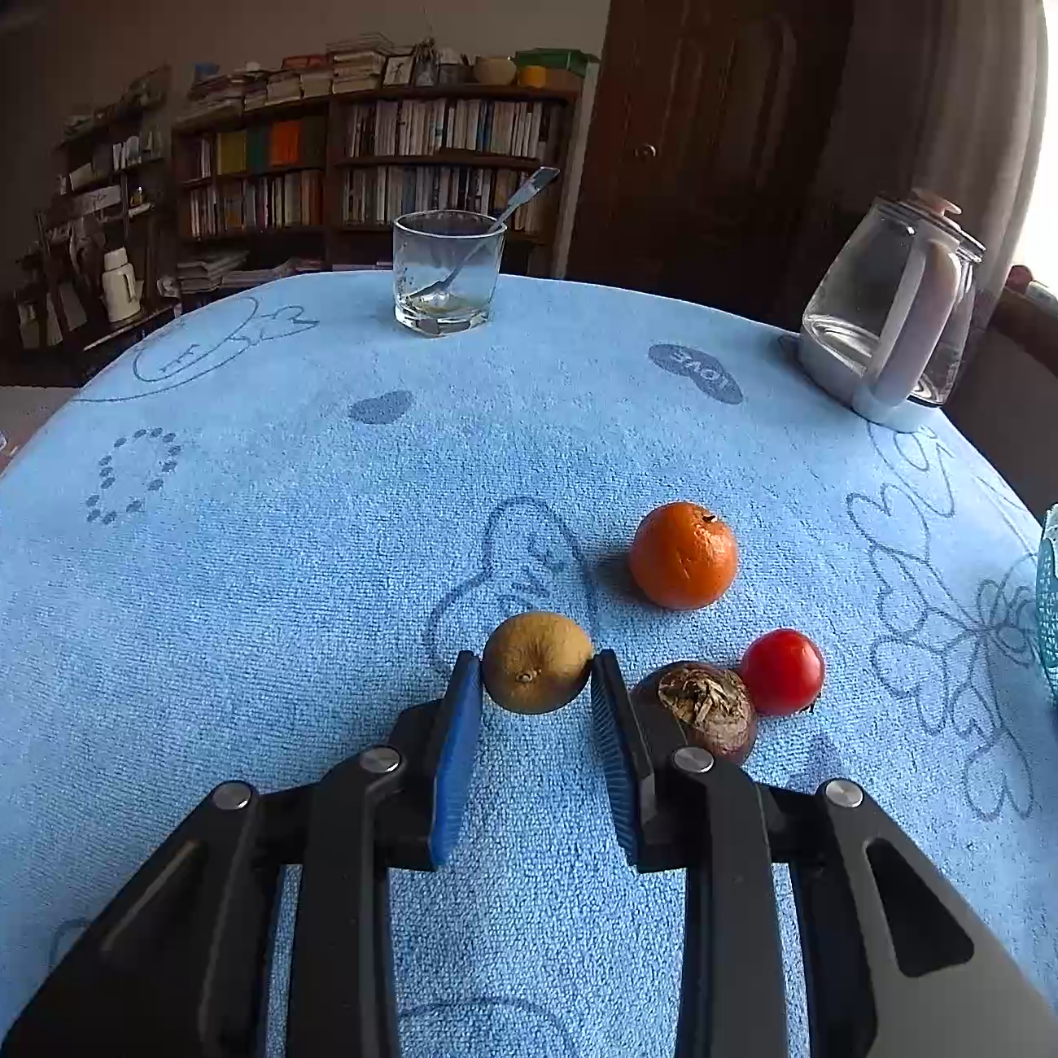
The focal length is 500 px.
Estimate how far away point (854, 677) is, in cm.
16.3
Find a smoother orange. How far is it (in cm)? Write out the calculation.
Position in the image: (684, 556)
Opposite edges: (660, 605), (707, 509)
Size in the image = √((707 - 660)² + (605 - 509)²) = 107 px
Physical size ≈ 3.7 cm
Depth = focal length · physical size / size in the image = 500 · 3.7 / 107 = 17.3 cm
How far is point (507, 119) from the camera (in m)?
1.19
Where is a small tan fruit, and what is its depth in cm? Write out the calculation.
Position in the image: (539, 655)
Opposite edges: (483, 662), (589, 662)
Size in the image = 589 - 483 = 106 px
Physical size ≈ 2.6 cm
Depth = focal length · physical size / size in the image = 500 · 2.6 / 106 = 12.3 cm
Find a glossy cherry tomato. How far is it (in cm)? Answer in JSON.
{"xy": [783, 666], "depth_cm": 14.1}
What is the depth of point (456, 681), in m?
0.11
